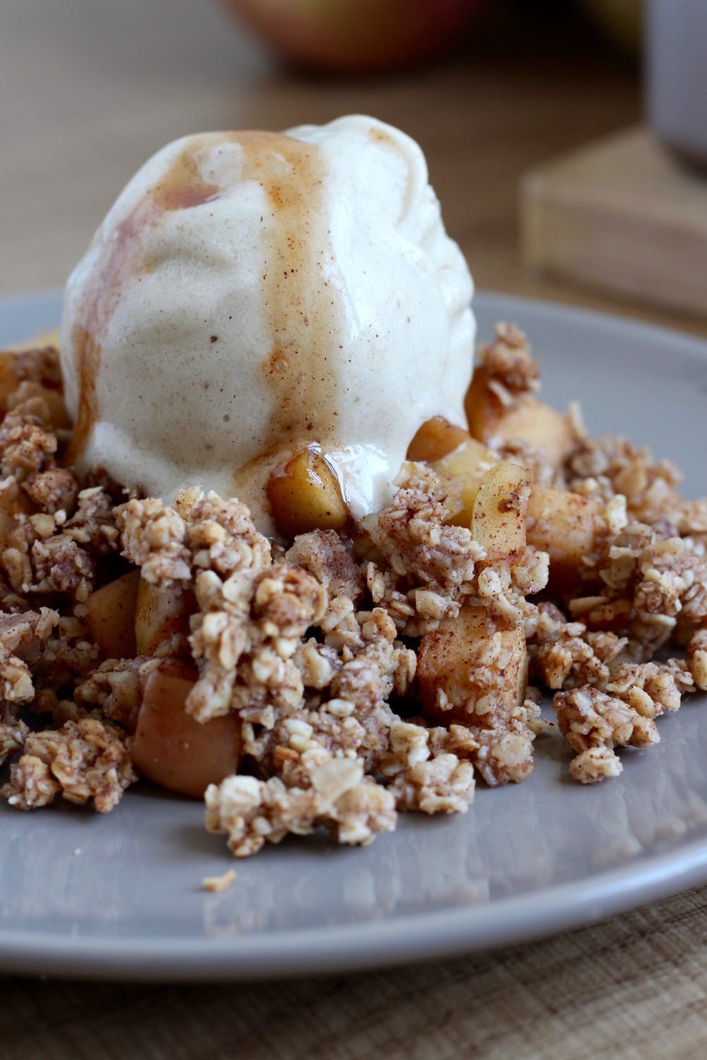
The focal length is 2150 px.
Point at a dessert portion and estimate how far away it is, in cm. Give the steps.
Position in the image: (267, 316)
Edges: (73, 415), (442, 227)
Size in the image = √((442 - 73)² + (415 - 227)²) = 414 px
Actual size ≈ 6.3 cm
Depth = focal length · actual size / size in the image = 2150 · 6.3 / 414 = 32.7 cm
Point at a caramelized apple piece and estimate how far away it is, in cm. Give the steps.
Position in the image: (182, 735)
Edges: (150, 674), (208, 786)
Size in the image = √((208 - 150)² + (786 - 674)²) = 126 px
Actual size ≈ 1.7 cm
Depth = focal length · actual size / size in the image = 2150 · 1.7 / 126 = 29.0 cm
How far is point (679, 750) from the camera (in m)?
0.309
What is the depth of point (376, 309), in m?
0.329
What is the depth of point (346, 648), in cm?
30.9
